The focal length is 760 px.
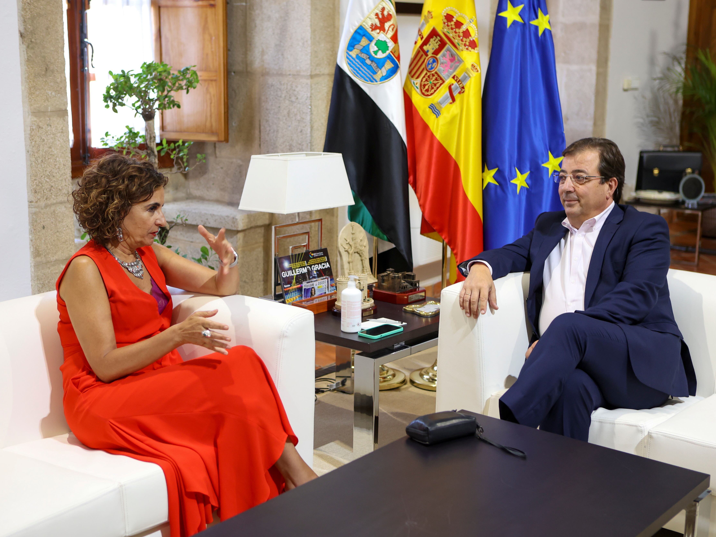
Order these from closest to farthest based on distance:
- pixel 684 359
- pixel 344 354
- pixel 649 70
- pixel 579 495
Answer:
pixel 579 495, pixel 684 359, pixel 344 354, pixel 649 70

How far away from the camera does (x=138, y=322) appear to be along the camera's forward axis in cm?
214

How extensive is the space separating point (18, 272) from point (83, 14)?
161cm

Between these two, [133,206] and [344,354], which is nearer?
[133,206]

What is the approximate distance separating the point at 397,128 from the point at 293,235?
92cm

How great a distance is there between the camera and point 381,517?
55.7 inches

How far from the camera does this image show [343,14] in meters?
3.96

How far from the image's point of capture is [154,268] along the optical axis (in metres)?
2.28

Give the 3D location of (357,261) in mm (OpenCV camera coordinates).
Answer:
(-4, -26, 2875)

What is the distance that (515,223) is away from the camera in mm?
3533

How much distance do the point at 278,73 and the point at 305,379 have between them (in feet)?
7.30

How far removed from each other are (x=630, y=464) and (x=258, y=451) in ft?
2.99

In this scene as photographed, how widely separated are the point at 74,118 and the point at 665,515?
3.30 metres

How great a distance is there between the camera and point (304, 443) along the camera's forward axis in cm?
223

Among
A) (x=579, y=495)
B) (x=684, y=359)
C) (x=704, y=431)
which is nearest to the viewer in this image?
(x=579, y=495)

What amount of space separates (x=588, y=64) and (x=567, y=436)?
3.51 meters

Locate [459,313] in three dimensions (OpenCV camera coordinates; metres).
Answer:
(0.32, 0.14, 2.41)

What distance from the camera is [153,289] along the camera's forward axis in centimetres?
227

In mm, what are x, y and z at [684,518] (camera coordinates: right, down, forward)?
(871, 668, 2027)

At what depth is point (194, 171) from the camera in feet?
14.5

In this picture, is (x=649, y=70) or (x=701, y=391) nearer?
(x=701, y=391)

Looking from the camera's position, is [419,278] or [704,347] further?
[419,278]

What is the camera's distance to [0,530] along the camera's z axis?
1.53 metres
